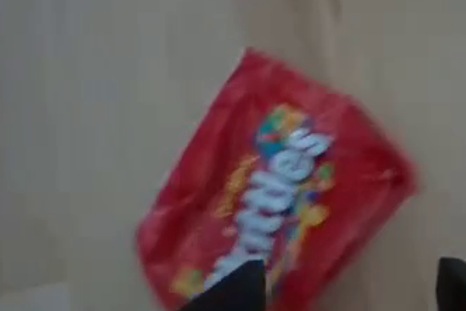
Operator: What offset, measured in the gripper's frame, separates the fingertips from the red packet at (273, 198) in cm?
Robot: 1.8 centimetres left, 1.1 centimetres up and 2.4 centimetres forward, relative to the hand.
